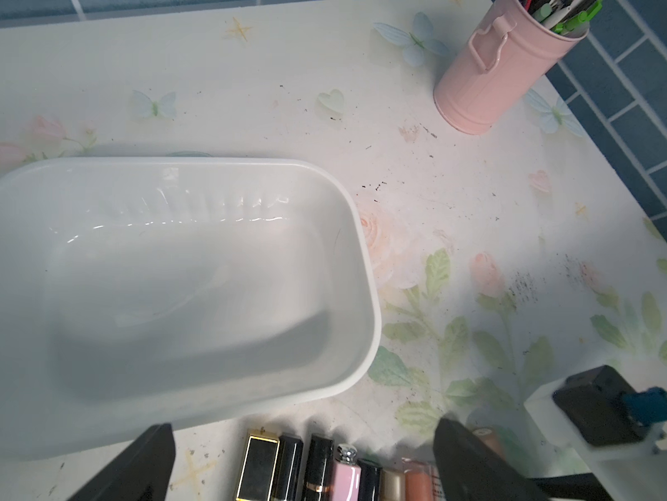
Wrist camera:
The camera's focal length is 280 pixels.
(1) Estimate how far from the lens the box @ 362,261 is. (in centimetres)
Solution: 21.3
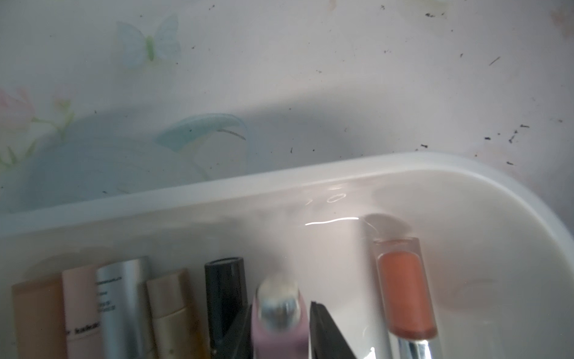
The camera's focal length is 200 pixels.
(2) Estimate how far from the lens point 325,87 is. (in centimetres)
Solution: 13.6
